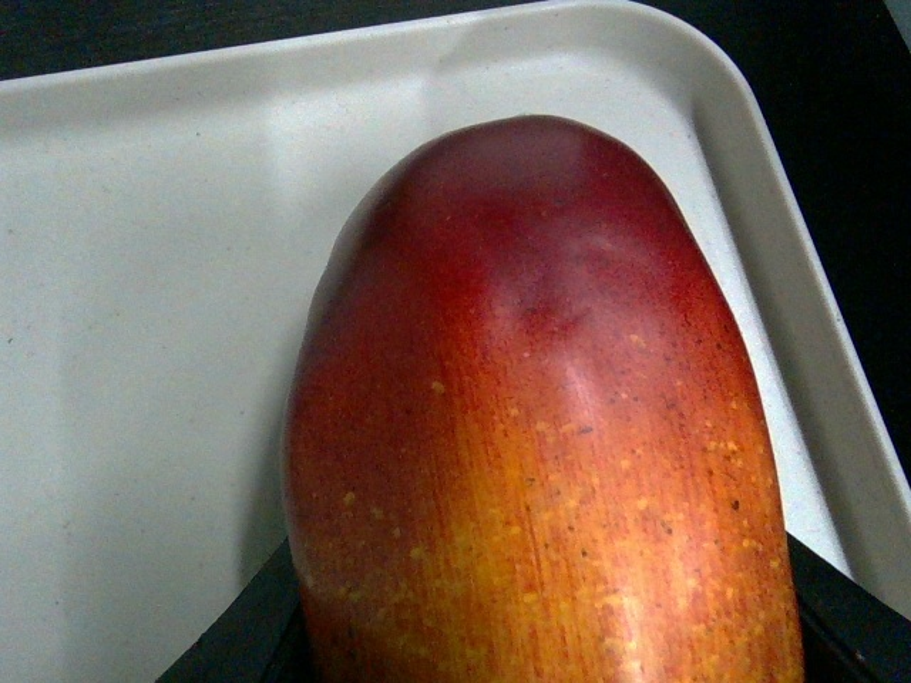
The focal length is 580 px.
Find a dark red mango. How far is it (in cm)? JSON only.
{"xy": [533, 484], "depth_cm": 5.6}
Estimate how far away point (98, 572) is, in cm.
10.2
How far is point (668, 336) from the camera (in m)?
0.062
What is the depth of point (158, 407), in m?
0.110
